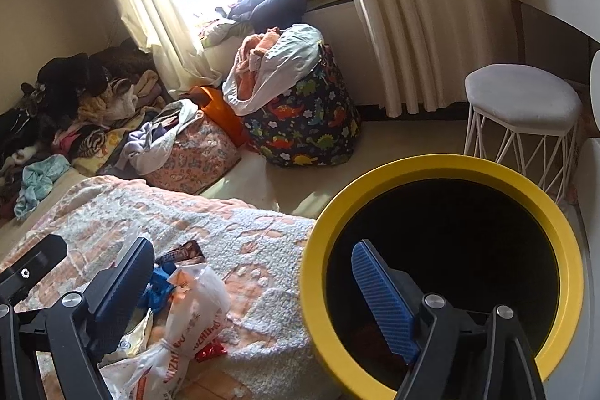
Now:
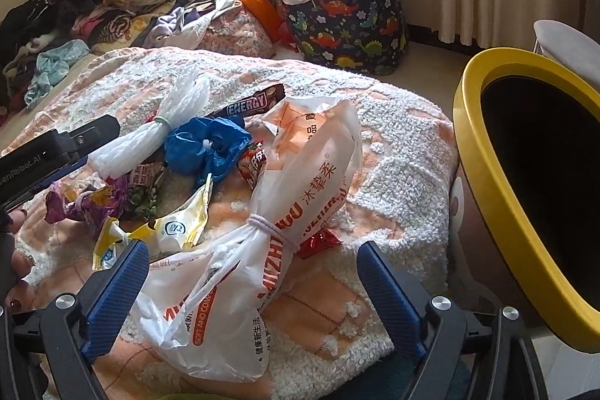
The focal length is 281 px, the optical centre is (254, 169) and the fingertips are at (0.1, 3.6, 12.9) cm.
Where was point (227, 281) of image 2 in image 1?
[149, 374]
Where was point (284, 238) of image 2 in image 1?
[179, 352]
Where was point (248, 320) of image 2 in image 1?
[161, 394]
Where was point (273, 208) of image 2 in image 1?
[170, 336]
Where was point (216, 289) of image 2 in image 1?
[145, 378]
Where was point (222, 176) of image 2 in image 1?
[159, 309]
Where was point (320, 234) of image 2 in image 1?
[209, 348]
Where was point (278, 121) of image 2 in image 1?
[175, 282]
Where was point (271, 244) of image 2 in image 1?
[171, 355]
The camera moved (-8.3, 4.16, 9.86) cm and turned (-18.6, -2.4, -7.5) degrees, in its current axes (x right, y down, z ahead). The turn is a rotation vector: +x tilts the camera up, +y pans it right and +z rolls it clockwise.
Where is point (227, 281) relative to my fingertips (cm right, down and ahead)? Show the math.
In image 1: (149, 374)
Lens distortion: too large to triangulate
Estimated depth ≈ 11.5 cm
Right of the camera ≈ -1.1 cm
Down from the camera ≈ 4.9 cm
Offset = (right, down, depth) - fingertips = (-1.1, 4.9, 11.5) - (0.1, 3.6, 12.9) = (-1.2, 1.3, -1.4) cm
If I closed now, would that point be between the fingertips? yes
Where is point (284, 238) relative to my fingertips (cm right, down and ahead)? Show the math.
In image 1: (179, 352)
Lens distortion: too large to triangulate
Estimated depth ≈ 13.3 cm
Right of the camera ≈ 1.5 cm
Down from the camera ≈ 3.4 cm
Offset = (right, down, depth) - fingertips = (1.5, 3.4, 13.3) - (0.1, 3.6, 12.9) = (1.4, -0.2, 0.4) cm
If I closed now, would that point be between the fingertips? yes
